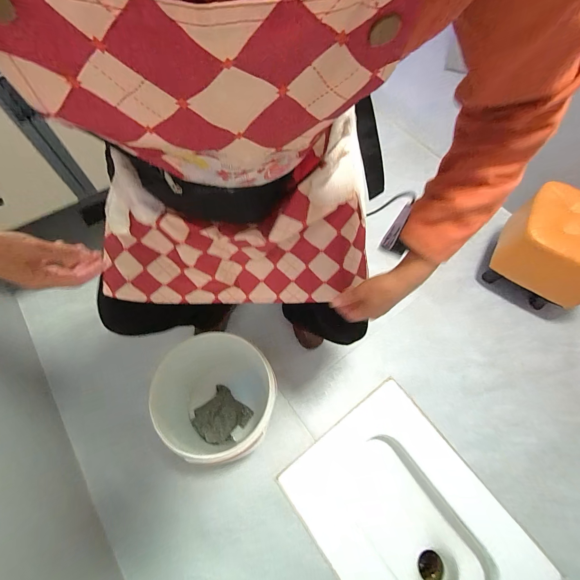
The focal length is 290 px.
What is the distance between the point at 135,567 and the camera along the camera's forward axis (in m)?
0.70

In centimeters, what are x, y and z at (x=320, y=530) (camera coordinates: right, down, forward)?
(8.1, 64.4, 77.1)

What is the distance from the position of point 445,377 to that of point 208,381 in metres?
0.75

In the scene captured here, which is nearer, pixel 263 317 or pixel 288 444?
pixel 288 444

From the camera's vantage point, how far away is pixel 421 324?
1018mm

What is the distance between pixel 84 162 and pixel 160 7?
77.7cm

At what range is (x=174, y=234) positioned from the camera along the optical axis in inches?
17.09

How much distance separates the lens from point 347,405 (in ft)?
2.93

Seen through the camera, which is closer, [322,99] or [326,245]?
[322,99]

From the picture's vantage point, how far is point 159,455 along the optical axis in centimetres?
82.0

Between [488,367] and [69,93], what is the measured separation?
3.877ft

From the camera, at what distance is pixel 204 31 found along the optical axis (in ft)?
0.41

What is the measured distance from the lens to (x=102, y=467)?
0.79 meters

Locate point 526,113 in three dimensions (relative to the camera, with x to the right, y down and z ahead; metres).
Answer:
(0.200, -0.150, 0.244)

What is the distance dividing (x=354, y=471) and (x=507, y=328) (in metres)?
0.73

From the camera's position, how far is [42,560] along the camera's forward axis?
60.6 centimetres

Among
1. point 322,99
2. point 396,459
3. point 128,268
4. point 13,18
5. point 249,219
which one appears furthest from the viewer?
point 396,459

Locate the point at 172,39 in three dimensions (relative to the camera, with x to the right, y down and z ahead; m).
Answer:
(-0.052, -0.111, 0.128)

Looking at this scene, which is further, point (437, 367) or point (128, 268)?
point (437, 367)

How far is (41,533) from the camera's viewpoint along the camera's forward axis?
629mm

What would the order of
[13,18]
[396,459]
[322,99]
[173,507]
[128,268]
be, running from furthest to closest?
[396,459] > [173,507] > [128,268] > [322,99] > [13,18]

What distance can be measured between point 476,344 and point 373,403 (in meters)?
0.44

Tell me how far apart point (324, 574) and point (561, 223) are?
1.19m
